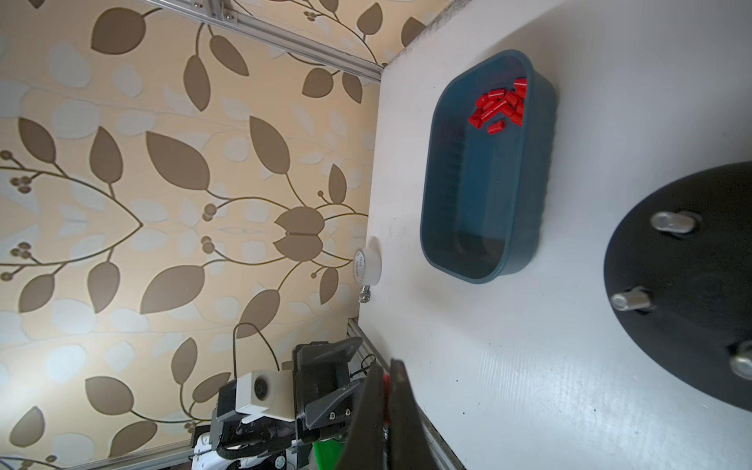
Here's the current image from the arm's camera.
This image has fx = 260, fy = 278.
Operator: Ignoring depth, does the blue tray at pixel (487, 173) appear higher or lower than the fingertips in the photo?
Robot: higher
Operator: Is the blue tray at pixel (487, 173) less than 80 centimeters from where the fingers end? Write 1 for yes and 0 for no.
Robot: 1
